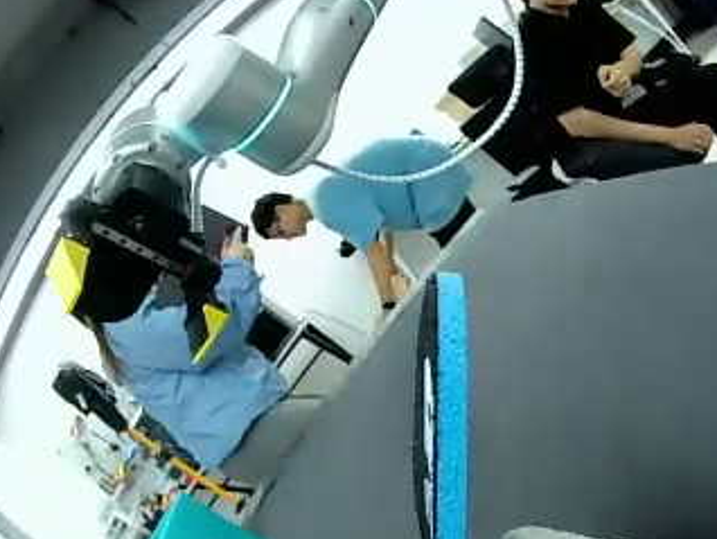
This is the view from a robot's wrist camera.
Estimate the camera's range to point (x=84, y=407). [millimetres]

2261 millimetres

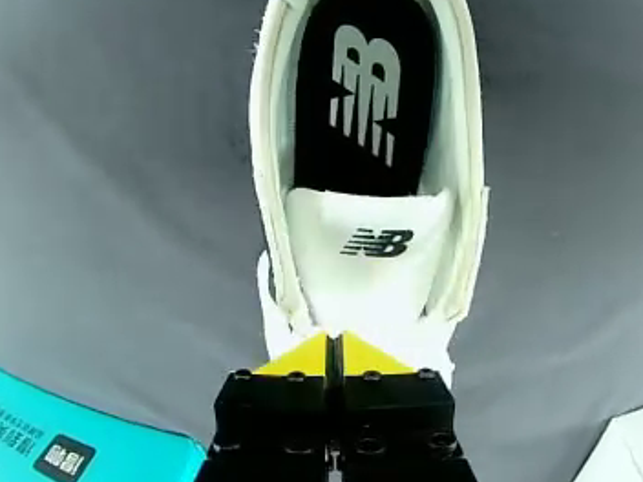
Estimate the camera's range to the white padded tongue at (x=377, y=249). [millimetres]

130 millimetres

